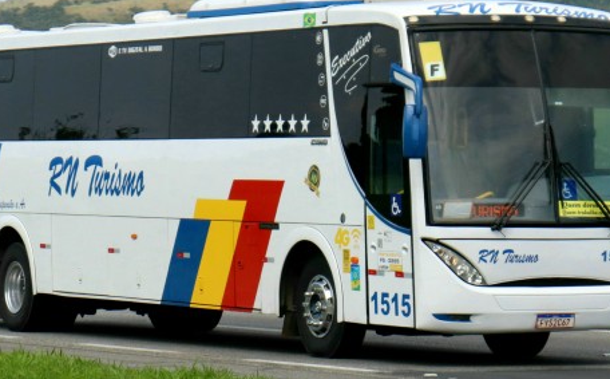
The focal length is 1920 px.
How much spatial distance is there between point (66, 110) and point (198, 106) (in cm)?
277

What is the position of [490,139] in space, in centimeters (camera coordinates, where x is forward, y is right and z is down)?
(1675, 162, -43)

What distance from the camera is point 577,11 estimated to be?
58.4 ft

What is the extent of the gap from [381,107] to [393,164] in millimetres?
560

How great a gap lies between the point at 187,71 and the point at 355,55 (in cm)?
303

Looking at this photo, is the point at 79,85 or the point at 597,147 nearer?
the point at 597,147

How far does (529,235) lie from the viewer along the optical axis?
1668 cm

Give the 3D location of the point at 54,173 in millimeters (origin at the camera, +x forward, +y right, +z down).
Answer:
(22362, -2931, -187)

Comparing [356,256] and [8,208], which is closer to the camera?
[356,256]

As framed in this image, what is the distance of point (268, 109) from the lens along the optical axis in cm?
1887

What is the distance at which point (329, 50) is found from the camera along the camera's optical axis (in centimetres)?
1806

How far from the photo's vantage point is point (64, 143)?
874 inches

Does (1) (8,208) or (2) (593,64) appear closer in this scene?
(2) (593,64)

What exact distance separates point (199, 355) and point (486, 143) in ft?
12.6

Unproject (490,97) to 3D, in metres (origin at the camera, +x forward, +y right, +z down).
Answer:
(16.87, 1.63, -0.81)

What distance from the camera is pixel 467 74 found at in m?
16.9

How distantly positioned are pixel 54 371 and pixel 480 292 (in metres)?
4.08

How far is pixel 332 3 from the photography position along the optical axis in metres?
18.5

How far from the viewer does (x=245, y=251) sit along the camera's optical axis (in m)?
19.1

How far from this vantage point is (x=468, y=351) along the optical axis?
64.9 ft

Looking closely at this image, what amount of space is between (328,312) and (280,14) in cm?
308
